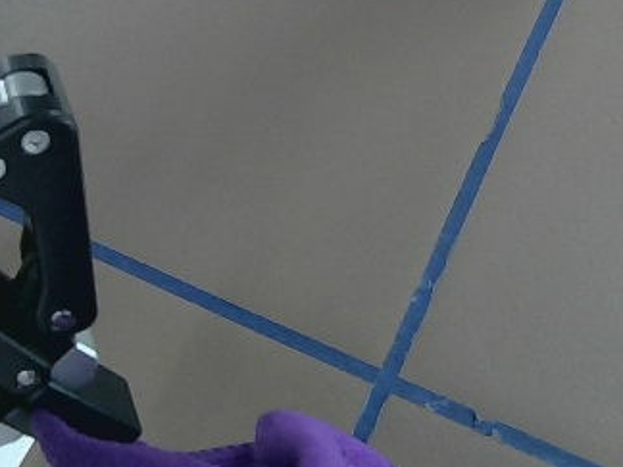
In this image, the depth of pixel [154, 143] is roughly 56.7 centimeters.
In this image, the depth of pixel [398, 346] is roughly 49.7 centimeters.
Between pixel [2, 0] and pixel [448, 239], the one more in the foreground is pixel [448, 239].
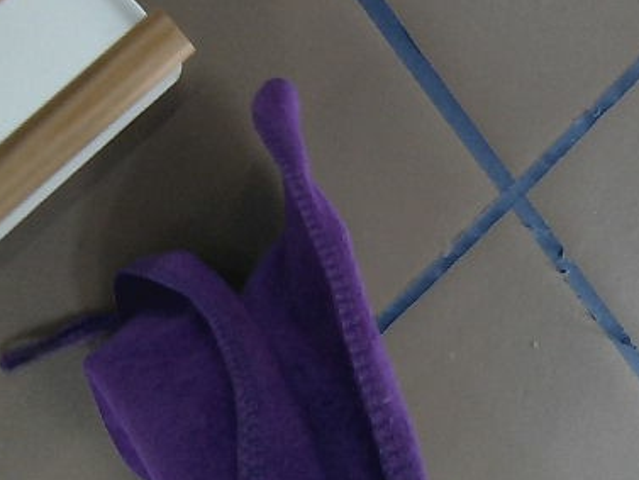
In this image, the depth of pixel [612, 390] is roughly 46.4 centimeters.
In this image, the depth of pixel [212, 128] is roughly 33.6 centimeters.
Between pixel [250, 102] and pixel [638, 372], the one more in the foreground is pixel [250, 102].
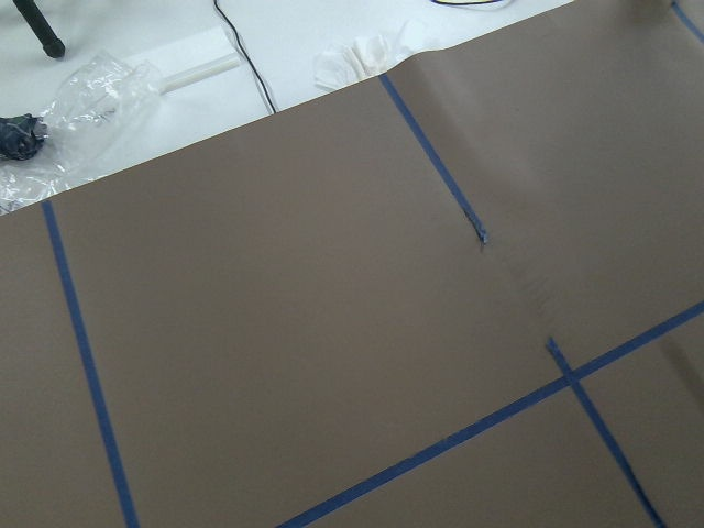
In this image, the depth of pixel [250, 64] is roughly 73.7 centimeters.
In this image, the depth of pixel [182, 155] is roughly 56.3 centimeters.
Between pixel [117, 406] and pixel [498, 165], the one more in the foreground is pixel [117, 406].
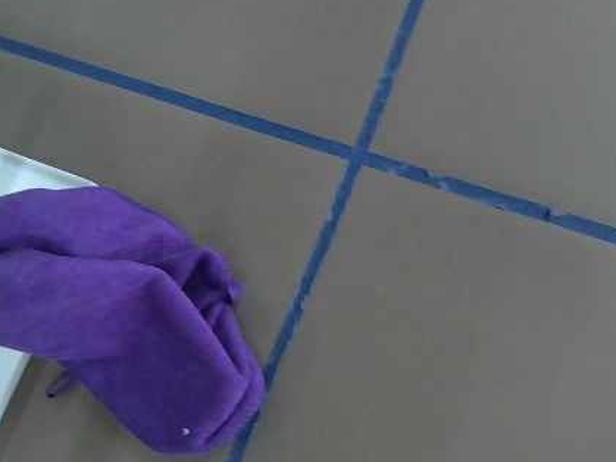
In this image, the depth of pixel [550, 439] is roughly 38.8 centimeters.
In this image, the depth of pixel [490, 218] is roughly 42.4 centimeters.
